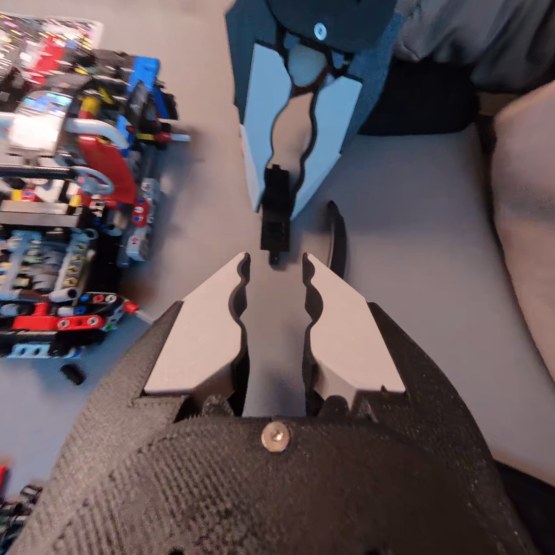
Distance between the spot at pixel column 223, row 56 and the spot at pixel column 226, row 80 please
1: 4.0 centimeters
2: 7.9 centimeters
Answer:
1: 4.0 centimeters
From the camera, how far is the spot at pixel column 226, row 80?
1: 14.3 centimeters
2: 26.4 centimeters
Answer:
2: 26.4 centimeters
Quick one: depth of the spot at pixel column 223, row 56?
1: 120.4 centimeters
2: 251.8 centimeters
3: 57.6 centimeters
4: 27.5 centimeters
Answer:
4: 27.5 centimeters
